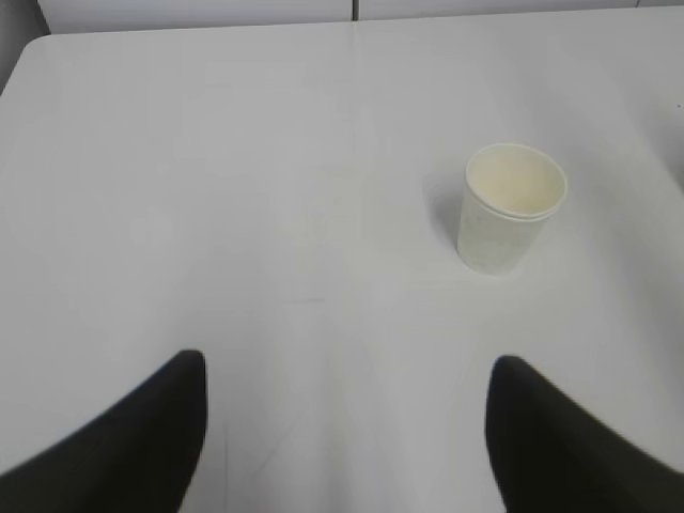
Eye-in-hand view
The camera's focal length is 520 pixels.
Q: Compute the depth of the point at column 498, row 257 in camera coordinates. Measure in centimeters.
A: ~39.7 cm
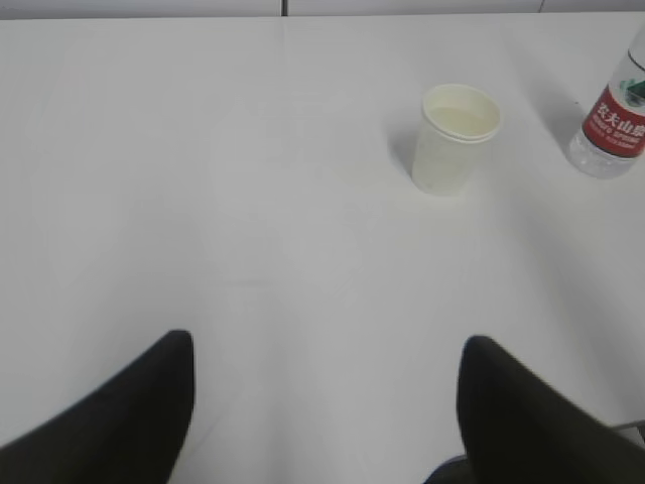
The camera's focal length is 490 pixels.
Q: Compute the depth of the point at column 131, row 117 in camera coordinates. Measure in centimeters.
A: ~50.2 cm
